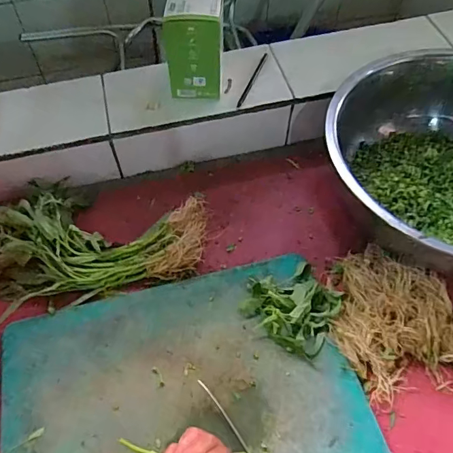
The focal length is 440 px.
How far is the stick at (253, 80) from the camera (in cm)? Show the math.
Endpoints: (267, 52), (237, 108)
True span ≈ 10.5 cm
Apparent span = √((267 − 237)² + (108 − 52)²) = 64 px
Distance = focal length × true span ÷ apparent span = 440 × 10.5 ÷ 64 = 72.2 cm
